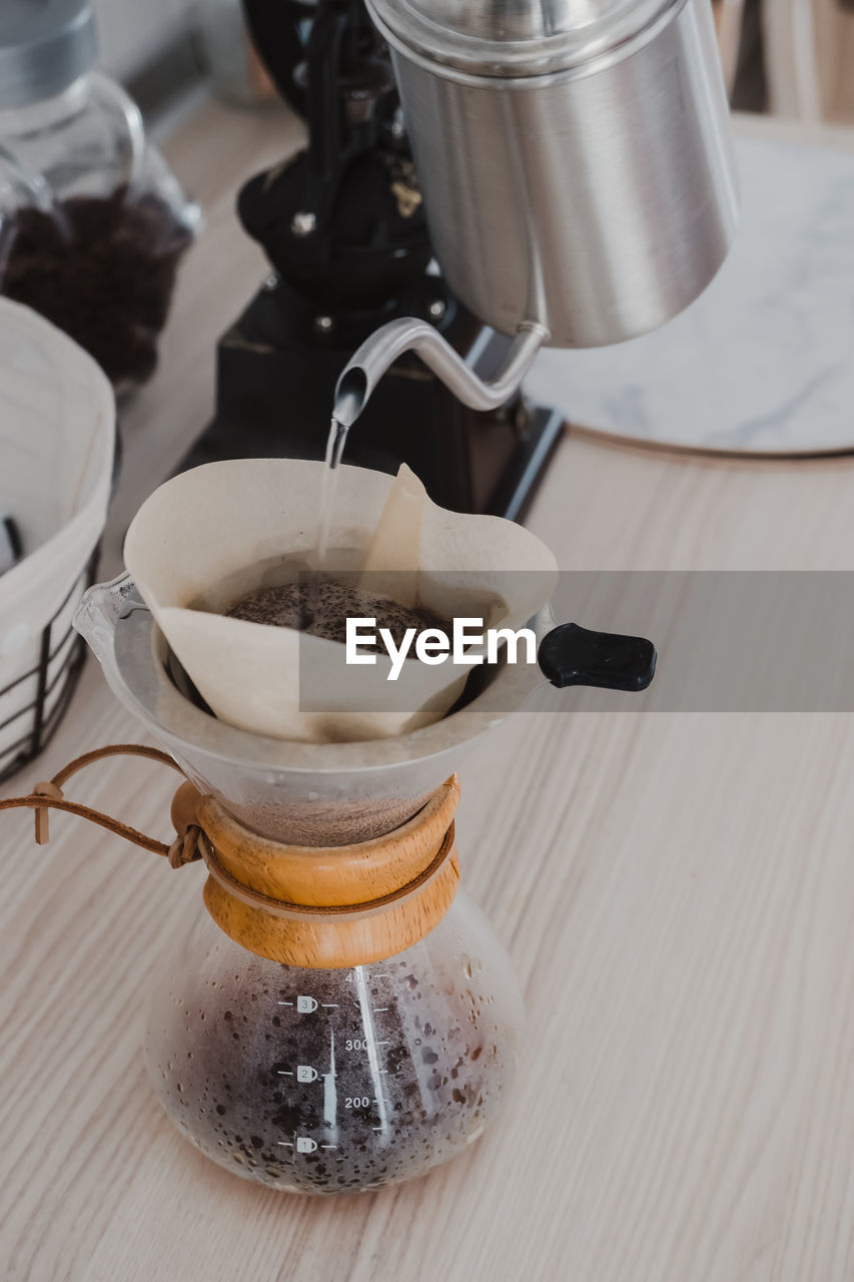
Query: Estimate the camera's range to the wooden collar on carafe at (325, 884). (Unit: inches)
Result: 22.5 inches
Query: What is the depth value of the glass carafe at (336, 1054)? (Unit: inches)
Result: 23.8 inches
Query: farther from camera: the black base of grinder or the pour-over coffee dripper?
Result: the black base of grinder
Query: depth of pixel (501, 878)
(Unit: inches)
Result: 29.5 inches
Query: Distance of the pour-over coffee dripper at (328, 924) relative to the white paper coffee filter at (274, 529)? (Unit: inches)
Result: 4.7 inches
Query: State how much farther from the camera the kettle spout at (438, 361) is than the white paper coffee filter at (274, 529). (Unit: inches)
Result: 4.0 inches
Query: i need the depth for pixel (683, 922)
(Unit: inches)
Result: 28.9 inches
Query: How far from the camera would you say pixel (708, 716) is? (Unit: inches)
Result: 32.1 inches
